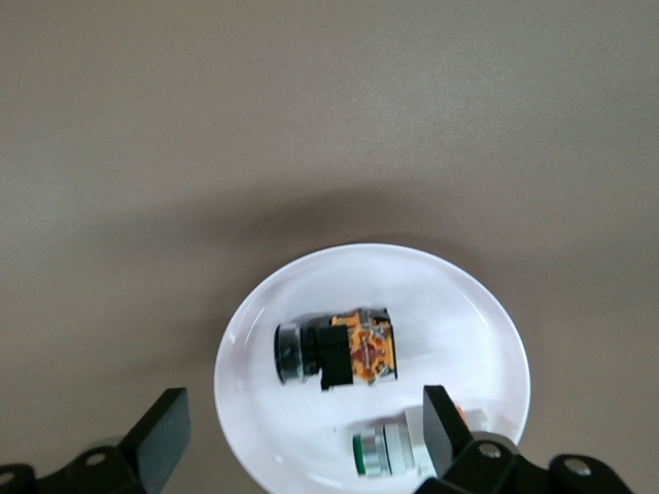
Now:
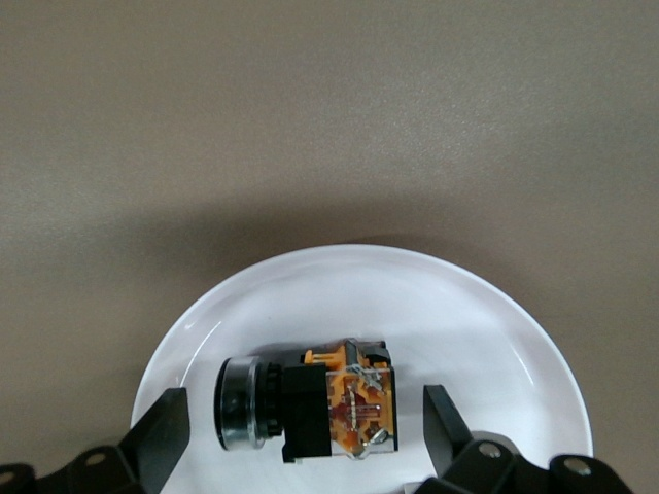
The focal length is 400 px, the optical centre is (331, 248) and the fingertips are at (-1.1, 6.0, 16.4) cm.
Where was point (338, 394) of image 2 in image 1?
[356, 344]
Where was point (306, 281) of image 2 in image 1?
[328, 269]
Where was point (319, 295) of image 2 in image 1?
[339, 278]
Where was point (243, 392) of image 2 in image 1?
[293, 345]
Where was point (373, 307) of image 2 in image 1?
[377, 284]
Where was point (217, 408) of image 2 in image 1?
[277, 356]
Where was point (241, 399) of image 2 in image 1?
[292, 350]
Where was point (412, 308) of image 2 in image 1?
[403, 283]
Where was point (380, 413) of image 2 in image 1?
[384, 355]
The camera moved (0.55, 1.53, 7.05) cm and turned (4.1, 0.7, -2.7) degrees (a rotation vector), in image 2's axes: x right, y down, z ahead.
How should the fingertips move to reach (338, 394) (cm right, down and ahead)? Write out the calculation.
In image 1: (356, 344)
Lens distortion: small, but the shift is too small to rely on once the turn is undone
Depth by eye ~ 14.7 cm
Right of the camera = (x - centre x) * depth / focal length = (338 - 331) * 14.7 / 400 = 0.3 cm
Down from the camera = (y - centre y) * depth / focal length = (394 - 248) * 14.7 / 400 = 5.4 cm
From the fingertips = (right, down, depth) - fingertips = (0.3, 5.4, 14.7) - (-1.1, 6.0, 16.4) = (1.4, -0.6, -1.7) cm
If I closed now, would that point be between the fingertips? yes
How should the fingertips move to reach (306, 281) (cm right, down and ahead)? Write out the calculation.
In image 1: (328, 269)
Lens distortion: small
Without the rotation = (328, 269) rotated by (-4.1, -0.7, 2.7) degrees = (321, 298)
Parallax in y = 298 - 281 = 17 px
Pixels from centre = 298 - 248 = 50 px
Depth = (focal length * move down - pixels from centre * move ahead) / parallax = (400 * 1.53 - 50 * 7.05) / 17 = (612 - 352.5) / 17 = 259.5 / 17 = 15.3 cm
Right of the camera = (x - centre x) * depth / focal length = (306 - 331) * 15.3 / 400 = -1.0 cm
Down from the camera = (y - centre y) * depth / focal length = (281 - 248) * 15.3 / 400 = 1.3 cm
From the fingertips = (right, down, depth) - fingertips = (-1.0, 1.3, 15.3) - (-1.1, 6.0, 16.4) = (0.1, -4.7, -1.1) cm
If I closed now, would that point be between the fingertips? no
